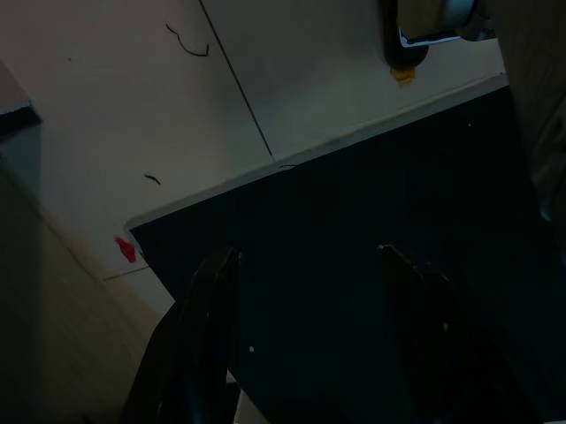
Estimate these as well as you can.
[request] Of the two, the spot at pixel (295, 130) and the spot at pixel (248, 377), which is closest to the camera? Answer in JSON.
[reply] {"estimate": "spot at pixel (295, 130)"}
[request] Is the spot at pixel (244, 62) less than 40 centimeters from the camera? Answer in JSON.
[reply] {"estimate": false}
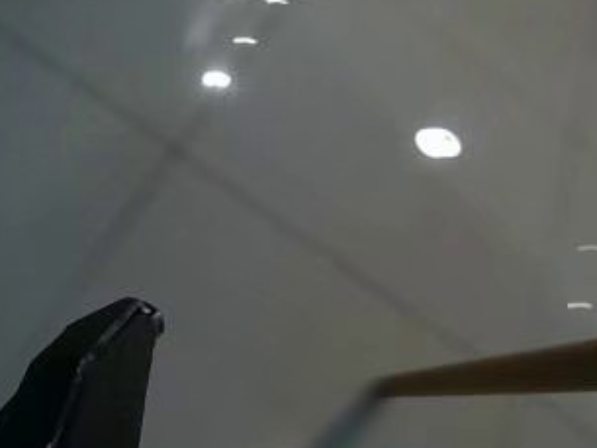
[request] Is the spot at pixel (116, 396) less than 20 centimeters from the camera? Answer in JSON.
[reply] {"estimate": true}
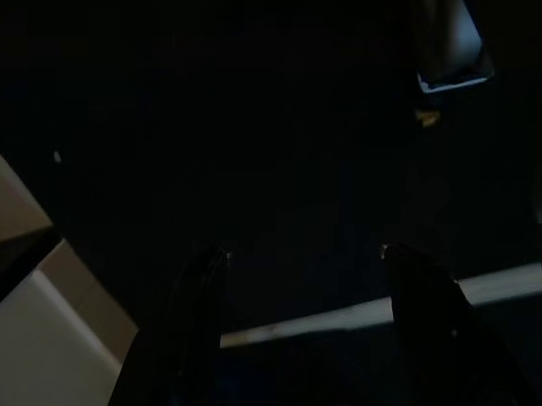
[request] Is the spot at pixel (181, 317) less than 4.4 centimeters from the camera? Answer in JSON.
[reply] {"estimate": false}
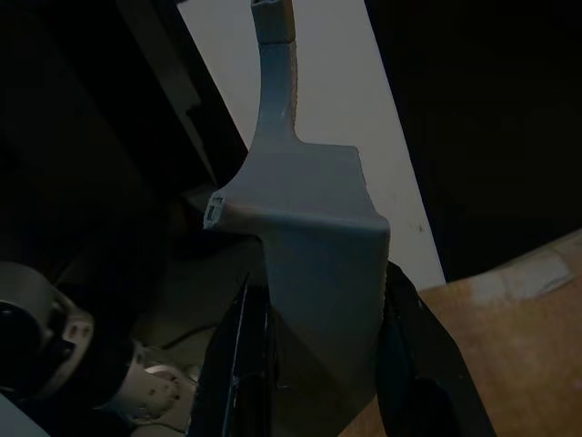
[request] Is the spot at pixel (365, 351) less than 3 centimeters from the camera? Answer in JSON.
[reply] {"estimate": false}
